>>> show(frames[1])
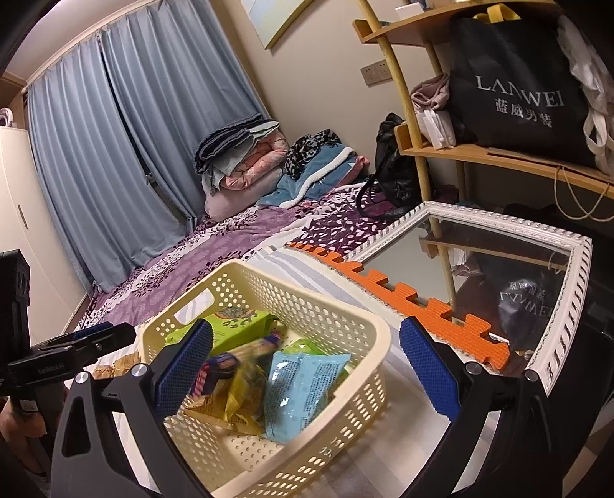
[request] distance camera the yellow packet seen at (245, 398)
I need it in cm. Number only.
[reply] 18.3
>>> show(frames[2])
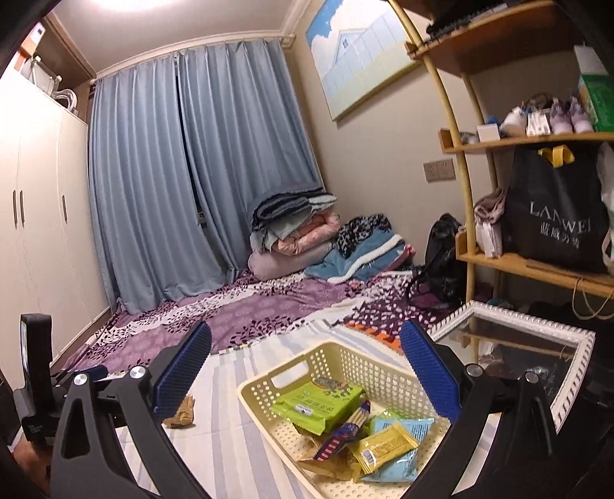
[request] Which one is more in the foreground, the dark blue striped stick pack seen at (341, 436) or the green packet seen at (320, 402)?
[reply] dark blue striped stick pack
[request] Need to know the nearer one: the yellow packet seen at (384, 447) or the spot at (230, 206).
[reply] yellow packet seen at (384, 447)
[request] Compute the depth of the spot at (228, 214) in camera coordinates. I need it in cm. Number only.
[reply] 164.3
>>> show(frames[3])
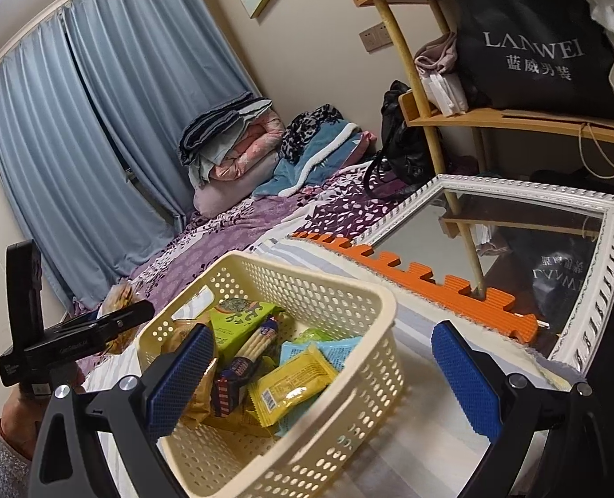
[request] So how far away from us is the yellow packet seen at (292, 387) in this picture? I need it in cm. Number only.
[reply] 19.7
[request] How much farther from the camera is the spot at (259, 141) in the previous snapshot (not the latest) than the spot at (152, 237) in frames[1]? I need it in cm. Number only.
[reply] 28.8
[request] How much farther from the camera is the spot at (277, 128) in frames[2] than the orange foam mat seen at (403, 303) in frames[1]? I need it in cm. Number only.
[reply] 143.3
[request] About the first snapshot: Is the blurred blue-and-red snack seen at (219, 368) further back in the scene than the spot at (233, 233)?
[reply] No.
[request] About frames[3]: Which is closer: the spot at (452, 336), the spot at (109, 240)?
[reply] spot at (452, 336)
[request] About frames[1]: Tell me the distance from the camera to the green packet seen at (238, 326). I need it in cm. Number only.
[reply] 26.8
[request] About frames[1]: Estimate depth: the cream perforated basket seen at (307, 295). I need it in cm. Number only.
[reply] 21.0
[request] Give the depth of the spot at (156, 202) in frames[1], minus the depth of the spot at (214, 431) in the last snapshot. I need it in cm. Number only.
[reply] 108.0
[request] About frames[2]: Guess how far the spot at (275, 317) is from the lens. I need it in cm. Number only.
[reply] 100.4
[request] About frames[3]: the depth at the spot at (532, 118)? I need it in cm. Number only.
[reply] 30.3
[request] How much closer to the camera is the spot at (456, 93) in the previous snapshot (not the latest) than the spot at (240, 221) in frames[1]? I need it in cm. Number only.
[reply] 65.5
